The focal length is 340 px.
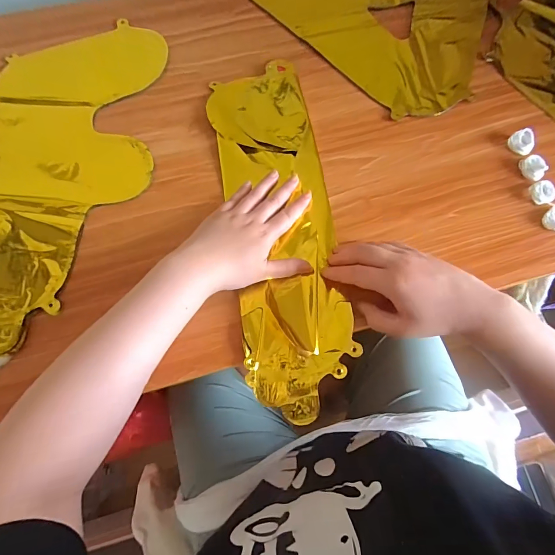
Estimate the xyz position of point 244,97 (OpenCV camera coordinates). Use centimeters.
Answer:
(-4.3, -23.5, 45.3)

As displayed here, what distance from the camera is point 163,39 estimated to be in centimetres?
47.3

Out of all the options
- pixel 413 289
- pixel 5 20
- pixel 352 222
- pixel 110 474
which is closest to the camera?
pixel 413 289

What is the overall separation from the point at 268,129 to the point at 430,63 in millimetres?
250

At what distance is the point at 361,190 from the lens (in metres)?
0.424

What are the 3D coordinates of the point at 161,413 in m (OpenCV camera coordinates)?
(-0.212, 0.247, 0.629)

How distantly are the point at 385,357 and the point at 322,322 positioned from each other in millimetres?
291

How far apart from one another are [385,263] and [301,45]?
1.133 feet

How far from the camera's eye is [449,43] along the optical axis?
0.480 meters

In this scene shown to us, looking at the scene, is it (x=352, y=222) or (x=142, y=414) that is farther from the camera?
(x=142, y=414)

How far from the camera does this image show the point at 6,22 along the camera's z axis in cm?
51.7

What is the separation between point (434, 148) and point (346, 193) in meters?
0.133

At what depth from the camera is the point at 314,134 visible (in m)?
0.440

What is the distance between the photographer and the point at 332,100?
453mm

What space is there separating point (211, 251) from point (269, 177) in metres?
0.127

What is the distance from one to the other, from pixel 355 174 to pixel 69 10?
1.601ft

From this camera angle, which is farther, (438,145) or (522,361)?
(438,145)

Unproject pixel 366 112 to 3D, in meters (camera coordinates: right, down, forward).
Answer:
(0.117, -0.216, 0.451)

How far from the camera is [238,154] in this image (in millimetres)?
429

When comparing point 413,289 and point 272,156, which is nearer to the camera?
point 413,289

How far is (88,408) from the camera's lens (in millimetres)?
281

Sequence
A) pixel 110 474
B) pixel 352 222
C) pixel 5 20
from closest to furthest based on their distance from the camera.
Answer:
pixel 352 222 → pixel 5 20 → pixel 110 474

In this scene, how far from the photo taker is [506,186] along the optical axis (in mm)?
421
